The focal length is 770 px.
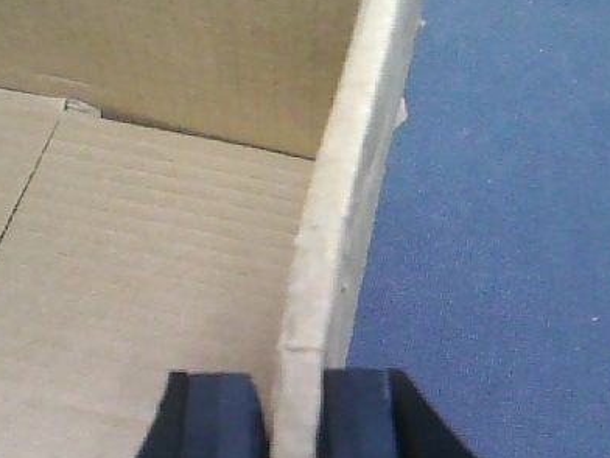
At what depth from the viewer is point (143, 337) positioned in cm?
30.1

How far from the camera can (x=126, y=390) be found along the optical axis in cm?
29.0

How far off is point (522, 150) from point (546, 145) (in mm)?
22

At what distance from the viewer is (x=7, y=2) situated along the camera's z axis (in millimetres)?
297

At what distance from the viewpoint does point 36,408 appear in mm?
287

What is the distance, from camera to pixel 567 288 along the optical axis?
20.07 inches

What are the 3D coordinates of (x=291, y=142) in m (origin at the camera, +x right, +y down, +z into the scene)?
(-0.006, -0.038, 0.336)

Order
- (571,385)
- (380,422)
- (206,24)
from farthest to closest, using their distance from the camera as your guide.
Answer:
(571,385) → (206,24) → (380,422)

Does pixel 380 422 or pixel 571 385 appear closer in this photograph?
pixel 380 422

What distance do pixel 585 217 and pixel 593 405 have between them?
14.4 cm

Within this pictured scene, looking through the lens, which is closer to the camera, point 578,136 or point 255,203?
point 255,203

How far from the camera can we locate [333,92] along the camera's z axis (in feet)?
0.979

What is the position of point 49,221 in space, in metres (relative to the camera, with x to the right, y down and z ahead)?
(-0.110, -0.003, 0.326)

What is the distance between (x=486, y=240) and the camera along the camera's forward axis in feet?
1.689

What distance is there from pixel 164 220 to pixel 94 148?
0.164 feet

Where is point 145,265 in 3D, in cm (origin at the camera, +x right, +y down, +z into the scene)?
(-6.6, 1.5, 31.7)

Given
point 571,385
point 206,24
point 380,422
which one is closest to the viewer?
point 380,422

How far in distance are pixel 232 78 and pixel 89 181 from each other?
8.2 centimetres

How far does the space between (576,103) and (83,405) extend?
1.552 feet

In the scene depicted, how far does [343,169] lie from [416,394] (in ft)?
0.102

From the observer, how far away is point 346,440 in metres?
0.090

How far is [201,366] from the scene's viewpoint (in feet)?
0.962

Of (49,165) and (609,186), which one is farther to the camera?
(609,186)
